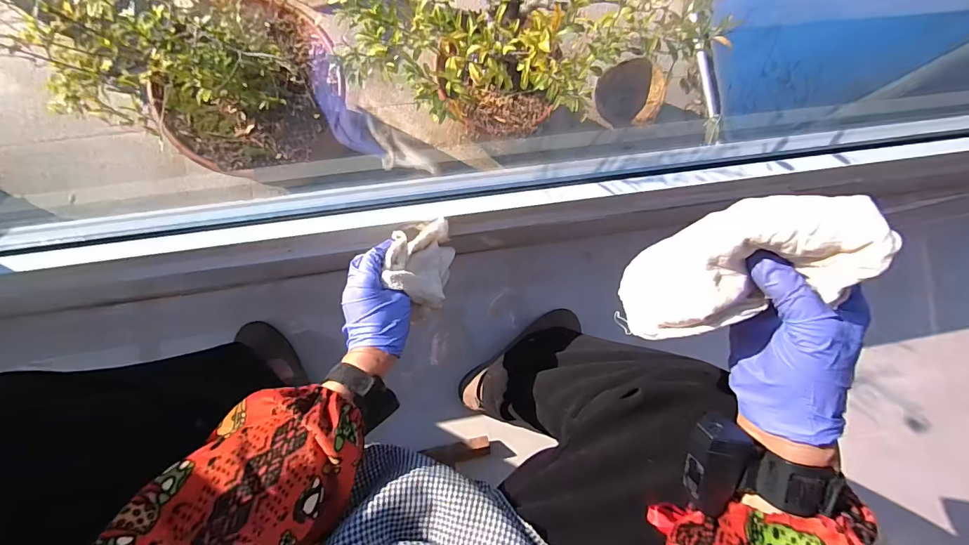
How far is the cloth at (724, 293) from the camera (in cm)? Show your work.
Endpoints: (617, 293), (900, 236)
Actual size ≈ 19.3 cm
Size in the image = sqrt((900 - 617)^2 + (293 - 236)^2) = 289 px
Focal length ≈ 420 px
Distance = focal length * actual size / size in the image = 420 * 19.3 / 289 = 28.0 cm
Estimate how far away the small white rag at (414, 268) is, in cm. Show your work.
Endpoints: (437, 217), (437, 308)
Actual size ≈ 11.1 cm
Size in the image = 308 - 217 = 91 px
Distance = focal length * actual size / size in the image = 420 * 11.1 / 91 = 51.2 cm
